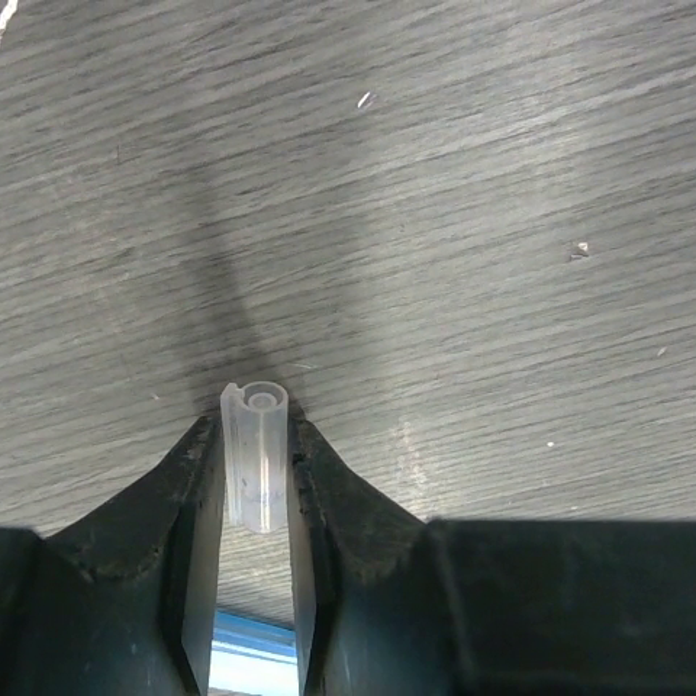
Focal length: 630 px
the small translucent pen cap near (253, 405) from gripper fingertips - 0.8 cm.
